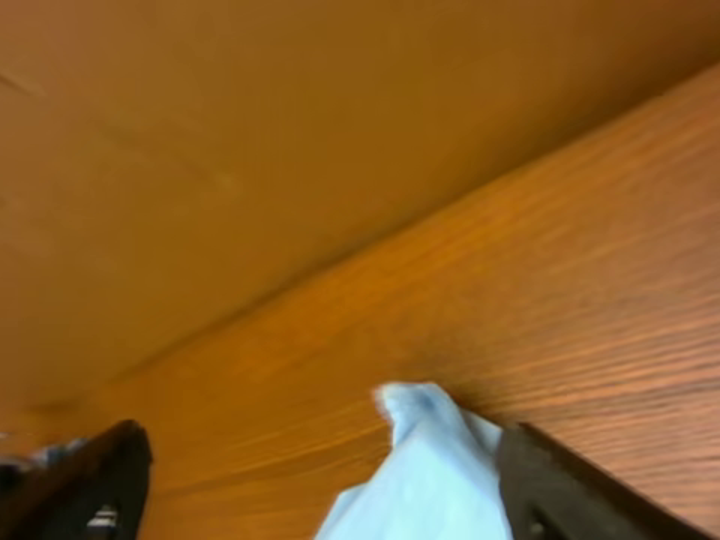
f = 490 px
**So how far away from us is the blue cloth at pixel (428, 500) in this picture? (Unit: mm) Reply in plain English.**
Roughly 297 millimeters from the viewpoint.

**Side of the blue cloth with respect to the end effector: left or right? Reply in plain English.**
The answer is right.

